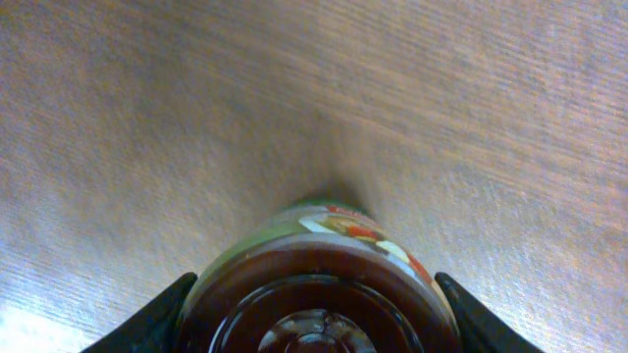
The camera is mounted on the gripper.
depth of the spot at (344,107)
~14.5 cm
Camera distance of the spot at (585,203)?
~14.4 cm
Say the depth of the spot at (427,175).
~14.5 cm
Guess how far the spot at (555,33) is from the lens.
~14.3 cm
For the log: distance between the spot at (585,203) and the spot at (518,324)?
~6.3 cm
